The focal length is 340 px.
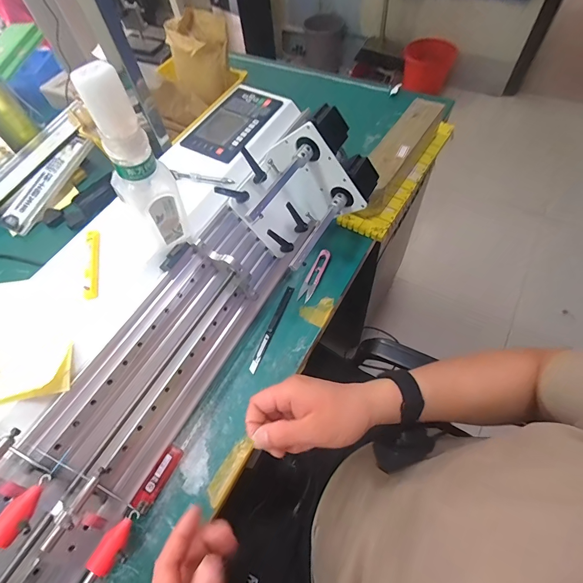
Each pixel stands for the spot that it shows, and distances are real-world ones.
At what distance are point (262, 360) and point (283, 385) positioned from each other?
0.150 metres

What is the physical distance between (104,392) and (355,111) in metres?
0.850

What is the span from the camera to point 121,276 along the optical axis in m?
0.424

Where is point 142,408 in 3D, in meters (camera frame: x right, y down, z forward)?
(-0.174, 0.137, 0.397)

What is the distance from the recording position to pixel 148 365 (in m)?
0.396

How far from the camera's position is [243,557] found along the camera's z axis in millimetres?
489

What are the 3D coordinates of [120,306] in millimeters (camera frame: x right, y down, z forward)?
(-207, 18, 410)

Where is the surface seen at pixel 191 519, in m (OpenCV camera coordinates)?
(-0.091, 0.207, 0.308)

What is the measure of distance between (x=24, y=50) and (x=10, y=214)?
52.7 cm

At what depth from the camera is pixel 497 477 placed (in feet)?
0.860

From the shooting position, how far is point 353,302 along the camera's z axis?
1227 millimetres

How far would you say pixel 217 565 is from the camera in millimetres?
277

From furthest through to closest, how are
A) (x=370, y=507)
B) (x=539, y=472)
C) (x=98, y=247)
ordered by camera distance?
(x=98, y=247), (x=370, y=507), (x=539, y=472)

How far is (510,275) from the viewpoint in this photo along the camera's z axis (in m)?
1.736

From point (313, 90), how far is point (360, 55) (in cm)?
117.7

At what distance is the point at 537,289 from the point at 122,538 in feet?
6.655

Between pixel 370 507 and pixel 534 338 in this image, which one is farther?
pixel 534 338

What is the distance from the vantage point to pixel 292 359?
490 mm

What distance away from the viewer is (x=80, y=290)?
407 millimetres

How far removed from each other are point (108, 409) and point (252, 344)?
0.651 feet

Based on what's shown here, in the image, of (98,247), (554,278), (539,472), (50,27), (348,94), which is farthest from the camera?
(554,278)

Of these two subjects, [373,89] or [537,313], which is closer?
[373,89]

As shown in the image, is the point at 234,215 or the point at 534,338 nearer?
the point at 234,215
